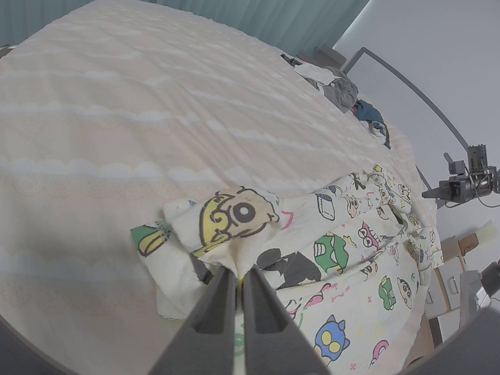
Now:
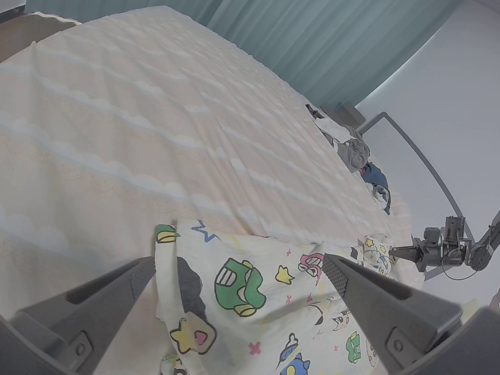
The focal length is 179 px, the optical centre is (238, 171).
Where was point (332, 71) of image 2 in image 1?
[300, 16]
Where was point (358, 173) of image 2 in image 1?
[350, 112]
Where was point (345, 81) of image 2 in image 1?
[316, 24]
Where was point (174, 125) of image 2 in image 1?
[134, 103]
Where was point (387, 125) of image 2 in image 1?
[370, 60]
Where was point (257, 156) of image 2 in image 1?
[236, 112]
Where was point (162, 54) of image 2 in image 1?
[110, 39]
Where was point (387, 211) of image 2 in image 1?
[387, 145]
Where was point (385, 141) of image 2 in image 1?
[370, 76]
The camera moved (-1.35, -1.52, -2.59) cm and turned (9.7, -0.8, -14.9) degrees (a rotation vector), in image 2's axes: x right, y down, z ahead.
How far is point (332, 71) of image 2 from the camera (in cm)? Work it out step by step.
Match in image 1: (300, 16)
Lens distortion: too large to triangulate
Depth by eye ≈ 140.4 cm
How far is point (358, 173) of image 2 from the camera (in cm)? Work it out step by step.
Match in image 1: (350, 112)
Lens distortion: too large to triangulate
Depth by eye ≈ 83.7 cm
